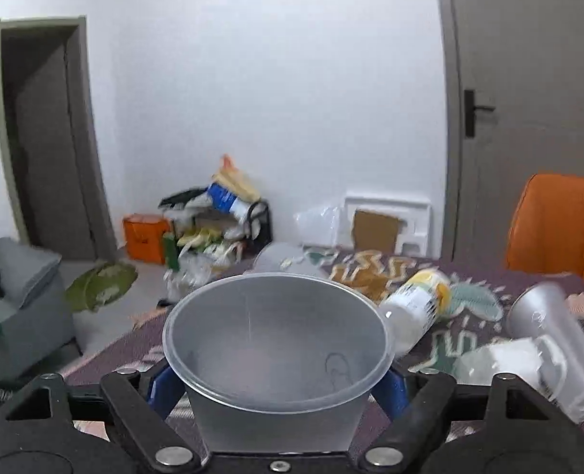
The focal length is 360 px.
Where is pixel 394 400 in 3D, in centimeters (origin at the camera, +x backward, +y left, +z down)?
(-10.0, -3.2, 5.1)

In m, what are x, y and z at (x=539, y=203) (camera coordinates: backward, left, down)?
(-0.664, -0.556, -0.089)

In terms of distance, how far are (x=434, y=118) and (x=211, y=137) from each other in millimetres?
1277

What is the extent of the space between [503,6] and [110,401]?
74.24 inches

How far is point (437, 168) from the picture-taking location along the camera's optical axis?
1622 mm

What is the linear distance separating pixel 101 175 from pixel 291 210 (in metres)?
1.56

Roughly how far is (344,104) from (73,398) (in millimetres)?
1817

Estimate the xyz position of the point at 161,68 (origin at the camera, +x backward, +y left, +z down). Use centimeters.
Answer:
(-203.5, 82.8, -111.2)

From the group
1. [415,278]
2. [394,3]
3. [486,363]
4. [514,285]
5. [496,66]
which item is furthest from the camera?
[394,3]

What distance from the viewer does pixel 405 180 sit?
1.72 metres

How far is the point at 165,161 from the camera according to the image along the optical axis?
2275 mm

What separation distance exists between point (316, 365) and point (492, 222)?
1714 millimetres

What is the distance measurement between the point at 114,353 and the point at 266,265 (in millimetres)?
234

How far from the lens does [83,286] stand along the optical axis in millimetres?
2233

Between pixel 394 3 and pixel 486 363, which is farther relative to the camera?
pixel 394 3

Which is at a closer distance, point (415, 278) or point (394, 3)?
point (415, 278)

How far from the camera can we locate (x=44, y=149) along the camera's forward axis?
2404 millimetres

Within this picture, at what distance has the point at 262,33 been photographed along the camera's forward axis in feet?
5.68

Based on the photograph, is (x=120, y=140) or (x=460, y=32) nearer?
(x=460, y=32)

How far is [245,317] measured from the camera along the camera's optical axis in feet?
0.50

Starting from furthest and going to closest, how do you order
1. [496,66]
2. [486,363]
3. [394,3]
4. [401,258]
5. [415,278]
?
[394,3]
[496,66]
[401,258]
[415,278]
[486,363]

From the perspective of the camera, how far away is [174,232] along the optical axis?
7.485 feet

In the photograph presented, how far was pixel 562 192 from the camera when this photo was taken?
2.158ft
